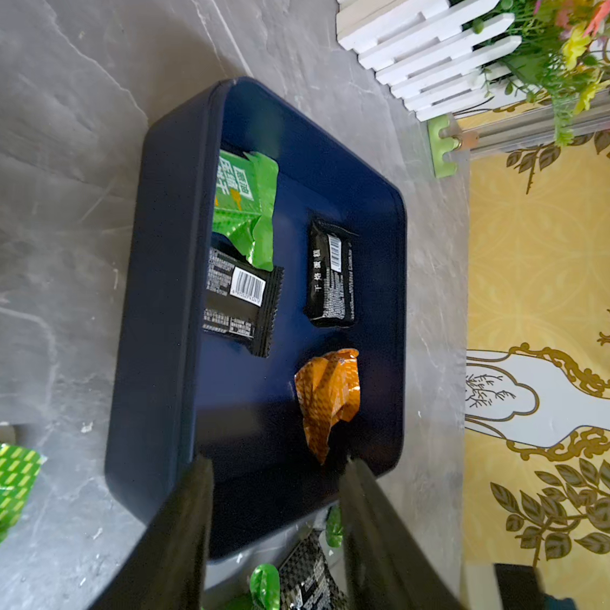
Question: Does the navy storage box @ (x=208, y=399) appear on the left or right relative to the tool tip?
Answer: left

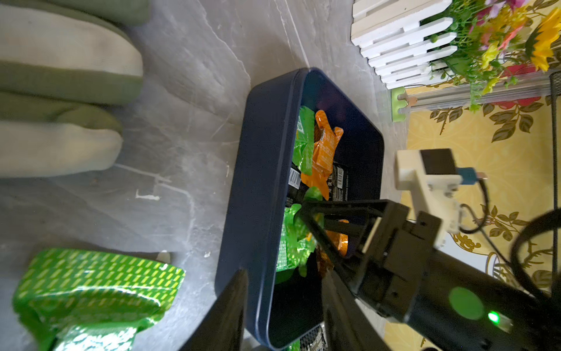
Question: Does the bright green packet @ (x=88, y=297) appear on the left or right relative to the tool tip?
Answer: left

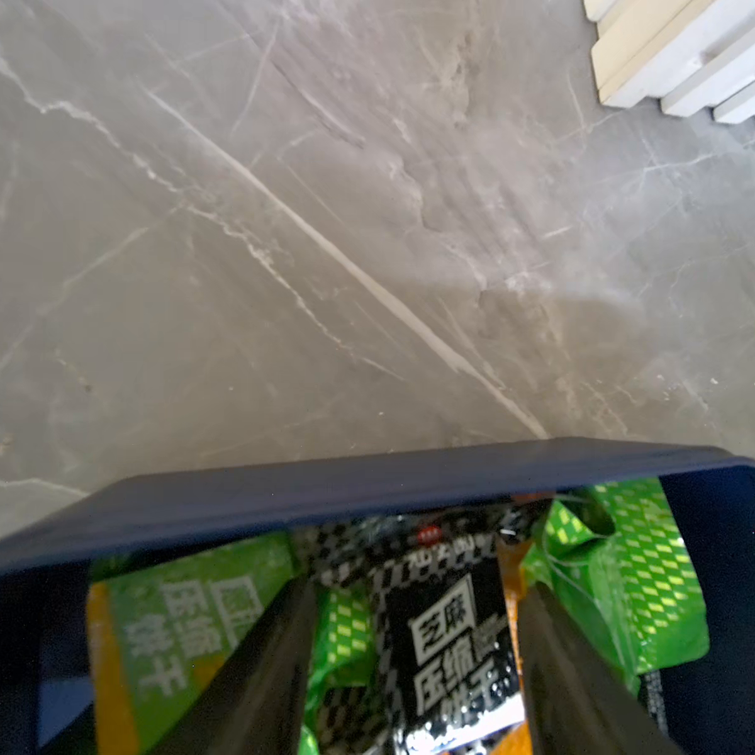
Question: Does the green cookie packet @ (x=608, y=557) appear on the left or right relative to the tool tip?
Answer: right

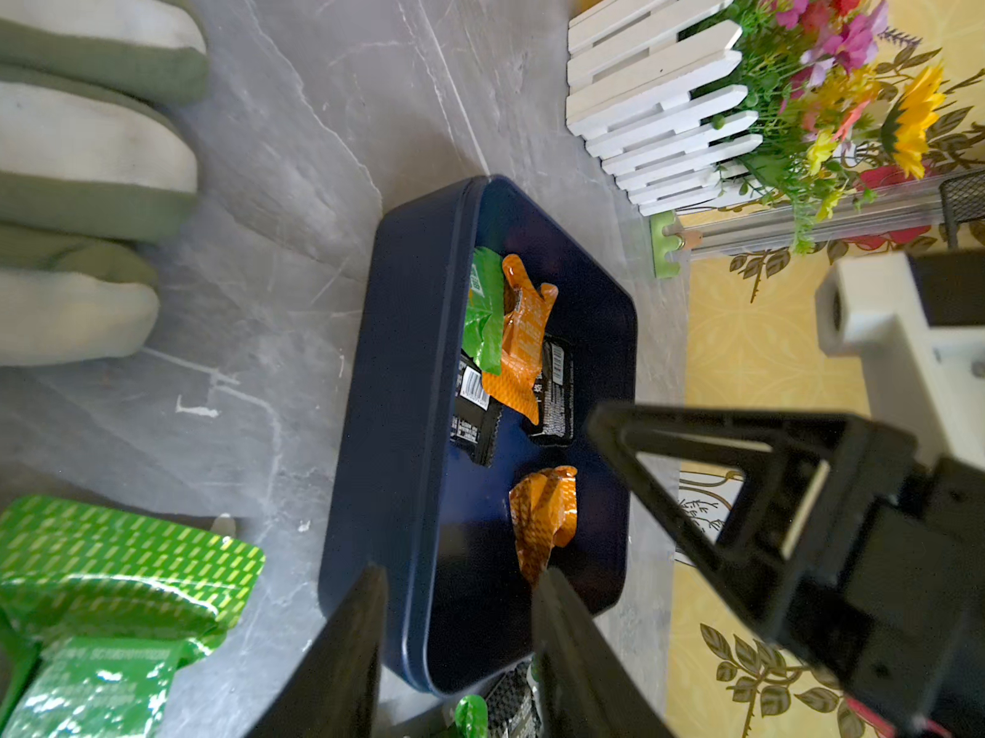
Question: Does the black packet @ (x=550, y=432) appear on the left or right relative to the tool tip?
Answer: right

